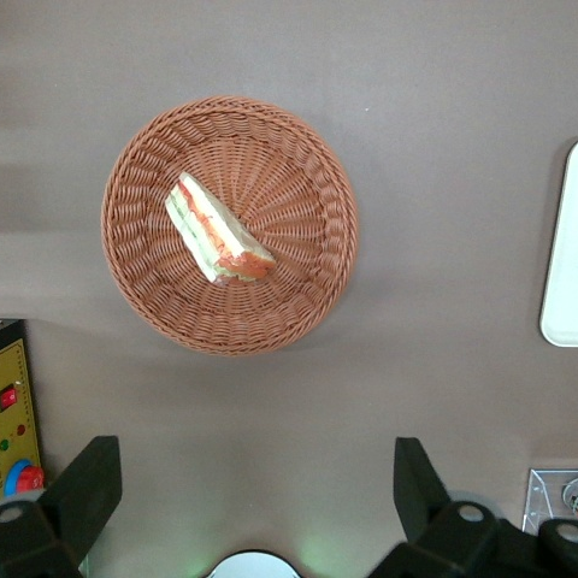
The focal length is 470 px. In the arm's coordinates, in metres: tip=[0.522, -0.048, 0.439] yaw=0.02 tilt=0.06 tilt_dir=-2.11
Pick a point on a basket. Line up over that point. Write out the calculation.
Basket: at (305, 290)
Spot straight below the gripper: (294, 264)
Offset right in the picture ≈ 0.013 m
Offset up in the picture ≈ -0.031 m
Picture right, in the arm's axes = (cos(yaw), sin(yaw)) = (cos(0.02), sin(0.02)) = (1.000, 0.020)
Picture up, in the arm's axes = (-sin(yaw), cos(yaw)) = (-0.020, 1.000)
Move = offset right × picture right + offset up × picture up = 0.013 × (1.000, 0.020) + (-0.031) × (-0.020, 1.000) = (0.014, -0.031) m
Target = tip + move = (0.522, -0.048) + (0.014, -0.031) = (0.536, -0.079) m
Length of the move = √(0.014² + (-0.031)²) = 0.034 m
Lined up before the move (within 0.02 m)? 0.034 ≥ 0.02, so no
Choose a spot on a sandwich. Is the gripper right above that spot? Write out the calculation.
Sandwich: at (217, 230)
Spot straight below the gripper: (294, 264)
Offset right in the picture ≈ -0.076 m
Offset up in the picture ≈ 0.050 m
Picture right, in the arm's axes = (cos(yaw), sin(yaw)) = (cos(0.02), sin(0.02)) = (1.000, 0.020)
Picture up, in the arm's axes = (-sin(yaw), cos(yaw)) = (-0.020, 1.000)
Move = offset right × picture right + offset up × picture up = -0.076 × (1.000, 0.020) + 0.050 × (-0.020, 1.000) = (-0.077, 0.048) m
Target = tip + move = (0.522, -0.048) + (-0.077, 0.048) = (0.445, 0.000) m
Length of the move = √((-0.077)² + 0.048²) = 0.091 m
Lined up (within 0.02 m)? 0.091 ≥ 0.02, so no
